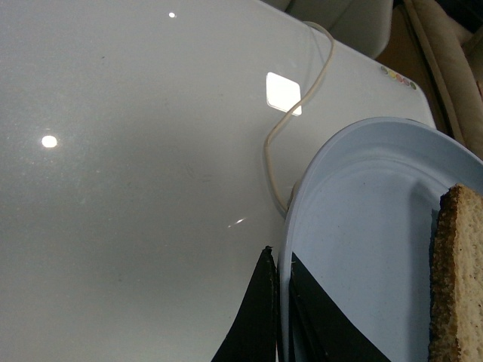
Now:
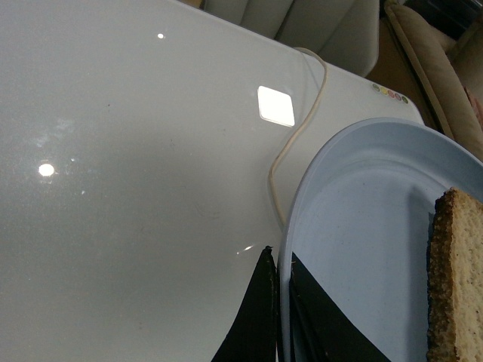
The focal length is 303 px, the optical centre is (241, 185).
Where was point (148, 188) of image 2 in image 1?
[138, 144]
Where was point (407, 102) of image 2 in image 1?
[415, 88]
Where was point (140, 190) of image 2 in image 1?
[130, 145]
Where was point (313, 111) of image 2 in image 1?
[316, 85]
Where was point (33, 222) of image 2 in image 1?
[16, 166]
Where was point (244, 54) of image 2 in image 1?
[249, 22]
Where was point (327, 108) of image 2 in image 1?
[331, 85]
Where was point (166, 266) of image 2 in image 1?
[151, 223]
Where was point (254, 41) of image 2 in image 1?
[261, 10]
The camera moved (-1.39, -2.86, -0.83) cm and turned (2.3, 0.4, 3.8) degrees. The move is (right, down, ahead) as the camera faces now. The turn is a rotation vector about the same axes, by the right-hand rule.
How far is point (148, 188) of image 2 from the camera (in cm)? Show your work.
In image 1: (138, 144)
Lens distortion: small
Without the rotation = (138, 144) rotated by (-2.3, -0.4, -3.8) degrees = (134, 163)
Parallax in y = 163 - 188 = -25 px
Pixels from centre = 163 - 185 = -22 px
Depth = (focal length · move down - pixels from centre · move ahead) / parallax = (303 · (-2.86) - (-22) · (-0.83)) / (-25) = (-866.58 - 18.26) / (-25) = -884.84 / (-25) = 35.4 cm
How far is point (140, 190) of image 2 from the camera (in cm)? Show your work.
In image 1: (130, 145)
Lens distortion: small
Without the rotation = (130, 145) rotated by (-2.3, -0.4, -3.8) degrees = (126, 165)
Parallax in y = 165 - 190 = -25 px
Pixels from centre = 165 - 185 = -20 px
Depth = (focal length · move down - pixels from centre · move ahead) / parallax = (303 · (-2.86) - (-20) · (-0.83)) / (-25) = (-866.58 - 16.6) / (-25) = -883.18 / (-25) = 35.3 cm
